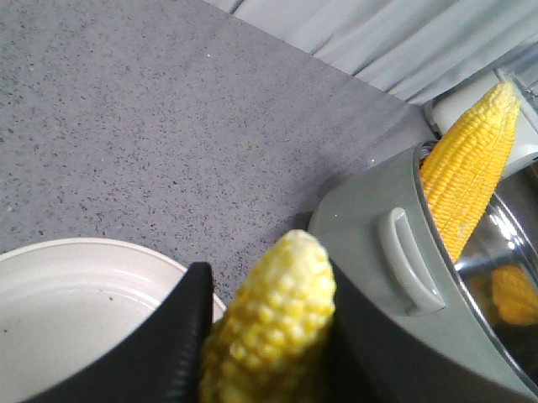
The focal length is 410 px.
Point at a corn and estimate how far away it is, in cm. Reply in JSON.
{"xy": [262, 353], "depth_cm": 7.9}
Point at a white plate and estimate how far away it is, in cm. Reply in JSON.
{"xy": [76, 294], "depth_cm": 22.9}
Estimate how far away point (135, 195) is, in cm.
30.3
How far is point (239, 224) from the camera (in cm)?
36.2
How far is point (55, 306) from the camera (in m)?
0.221
